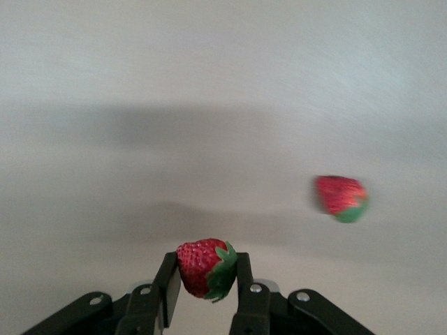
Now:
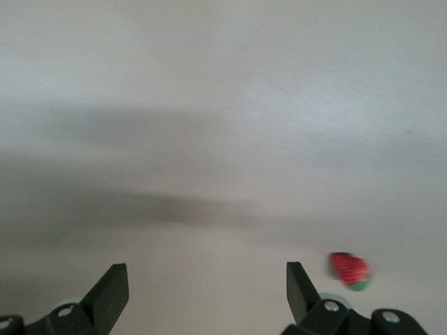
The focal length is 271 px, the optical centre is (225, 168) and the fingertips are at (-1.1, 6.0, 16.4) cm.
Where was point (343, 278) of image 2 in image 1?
[328, 207]
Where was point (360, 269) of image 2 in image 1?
[350, 191]
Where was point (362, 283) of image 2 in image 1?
[353, 209]
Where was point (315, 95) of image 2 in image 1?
out of view
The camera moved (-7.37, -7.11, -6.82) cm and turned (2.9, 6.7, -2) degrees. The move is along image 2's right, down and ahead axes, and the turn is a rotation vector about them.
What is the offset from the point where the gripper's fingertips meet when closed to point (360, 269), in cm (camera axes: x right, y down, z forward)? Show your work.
Same point in image 1: (350, 191)
Lens distortion: small
Corrected for the turn = (350, 191) rotated by (-2.9, -6.7, 2) degrees = (313, 207)
Disparity in y = 207 − 269 = -62 px
Pixels from centre = 207 − 168 = 39 px
Depth = (focal length × move down − pixels from centre × move ahead) / disparity = (271 × (-7.11) − 39 × (-6.82)) / (-62) = (-1926.81 − (-265.98)) / (-62) = -1660.83 / (-62) = 26.8 cm
Right of the camera = (x − centre x) × depth / focal length = (360 − 225) × 26.8 / 271 = 13.4 cm
Down from the camera = (y − centre y) × depth / focal length = (269 − 168) × 26.8 / 271 = 10.0 cm
From the fingertips = (right, down, depth) − fingertips = (13.4, 10.0, 26.8) − (-1.1, 6.0, 16.4) = (14.5, 4.0, 10.4) cm
Between the fingers? no
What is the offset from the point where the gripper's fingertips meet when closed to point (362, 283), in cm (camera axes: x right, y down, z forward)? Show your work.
Same point in image 1: (353, 209)
Lens distortion: small
Corrected for the turn = (353, 209) rotated by (-2.9, -6.7, 2) degrees = (315, 225)
Disparity in y = 225 − 283 = -58 px
Pixels from centre = 225 − 168 = 57 px
Depth = (focal length × move down − pixels from centre × move ahead) / disparity = (271 × (-7.11) − 57 × (-6.82)) / (-58) = (-1926.81 − (-388.74)) / (-58) = -1538.07 / (-58) = 26.5 cm
Right of the camera ≈ 13.5 cm
Down from the camera ≈ 11.4 cm
From the fingertips = (right, down, depth) − fingertips = (13.5, 11.4, 26.5) − (-1.1, 6.0, 16.4) = (14.6, 5.4, 10.1) cm
Between the fingers? no
